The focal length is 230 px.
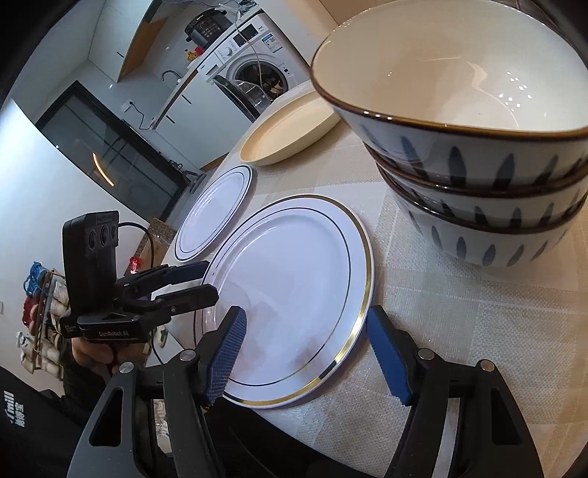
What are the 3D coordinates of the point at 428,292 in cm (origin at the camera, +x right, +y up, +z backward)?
(6.7, -2.0, -10.7)

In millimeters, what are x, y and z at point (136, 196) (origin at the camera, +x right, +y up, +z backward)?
(-1689, 588, -1746)

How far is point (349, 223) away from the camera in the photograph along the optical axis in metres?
0.15

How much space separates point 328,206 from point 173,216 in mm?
2386

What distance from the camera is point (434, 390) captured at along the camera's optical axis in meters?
0.05

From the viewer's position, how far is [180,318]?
23.0 centimetres

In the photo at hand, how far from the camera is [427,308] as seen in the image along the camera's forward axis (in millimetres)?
104

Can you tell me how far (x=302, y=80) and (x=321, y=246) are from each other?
1.21 m

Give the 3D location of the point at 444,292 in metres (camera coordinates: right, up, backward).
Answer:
(0.074, -0.020, -0.102)

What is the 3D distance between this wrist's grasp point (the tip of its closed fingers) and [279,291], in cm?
3.9

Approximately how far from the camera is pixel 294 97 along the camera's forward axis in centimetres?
45.7

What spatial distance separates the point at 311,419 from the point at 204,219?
0.31m

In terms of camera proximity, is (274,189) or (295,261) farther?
(274,189)

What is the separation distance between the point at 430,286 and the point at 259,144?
350mm

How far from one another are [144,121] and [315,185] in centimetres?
254.9

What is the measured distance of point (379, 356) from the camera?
0.297 ft

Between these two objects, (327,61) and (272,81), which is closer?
(327,61)

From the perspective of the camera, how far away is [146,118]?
160.0 cm

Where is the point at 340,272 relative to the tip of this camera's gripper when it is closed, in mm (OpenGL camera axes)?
(21, 25, -9)

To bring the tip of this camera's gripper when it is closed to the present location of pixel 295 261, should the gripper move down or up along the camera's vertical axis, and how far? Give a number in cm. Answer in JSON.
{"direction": "up", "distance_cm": 3.1}

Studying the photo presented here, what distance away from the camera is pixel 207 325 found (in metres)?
0.19

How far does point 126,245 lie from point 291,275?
5.574ft

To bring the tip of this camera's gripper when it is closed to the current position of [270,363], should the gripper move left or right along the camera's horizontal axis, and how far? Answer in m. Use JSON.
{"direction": "left", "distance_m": 0.023}

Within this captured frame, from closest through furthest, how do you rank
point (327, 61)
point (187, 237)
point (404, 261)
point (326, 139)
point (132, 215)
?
point (327, 61) → point (404, 261) → point (326, 139) → point (187, 237) → point (132, 215)

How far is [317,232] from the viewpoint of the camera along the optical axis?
6.59 inches

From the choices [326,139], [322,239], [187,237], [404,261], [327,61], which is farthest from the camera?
[187,237]

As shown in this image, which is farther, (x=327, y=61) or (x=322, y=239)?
(x=322, y=239)
